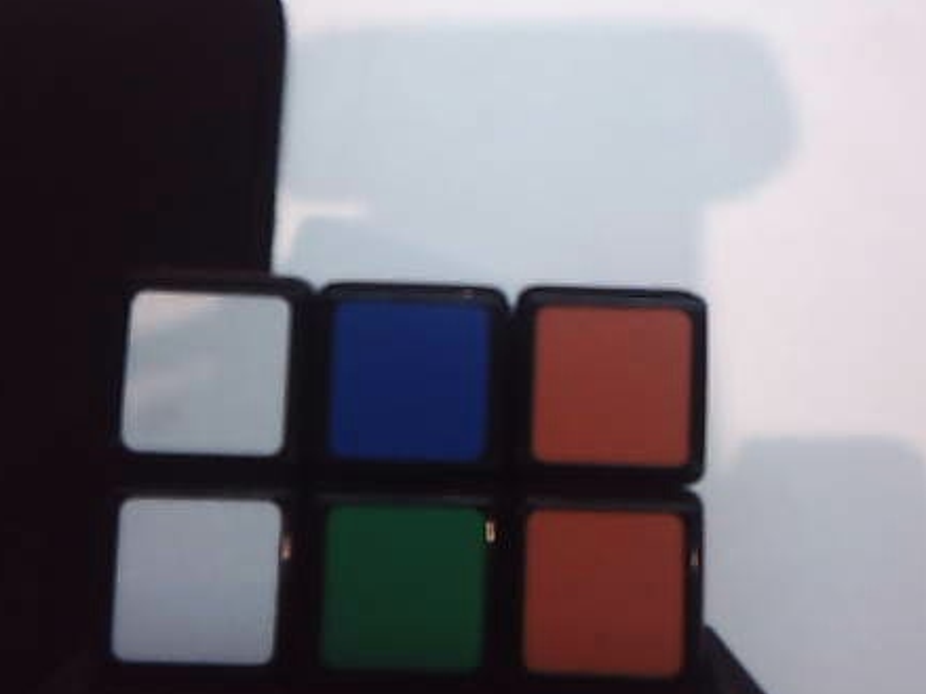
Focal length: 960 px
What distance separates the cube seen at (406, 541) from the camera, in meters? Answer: Approx. 0.095 m.
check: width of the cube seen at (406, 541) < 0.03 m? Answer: Yep.
